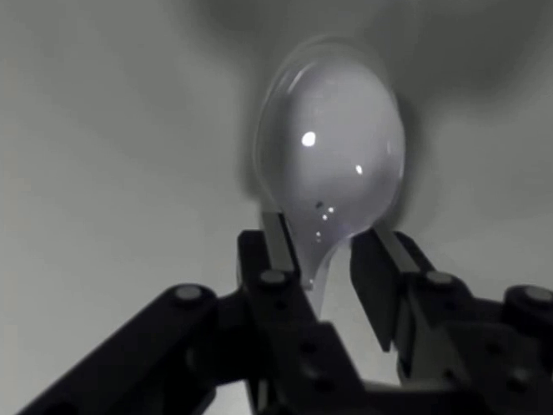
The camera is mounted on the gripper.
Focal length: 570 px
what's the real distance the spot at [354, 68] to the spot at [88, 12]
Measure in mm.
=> 75
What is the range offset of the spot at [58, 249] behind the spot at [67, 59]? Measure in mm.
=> 26
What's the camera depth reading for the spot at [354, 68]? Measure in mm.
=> 154
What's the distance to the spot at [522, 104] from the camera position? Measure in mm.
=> 158
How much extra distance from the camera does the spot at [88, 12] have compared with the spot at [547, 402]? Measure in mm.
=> 63
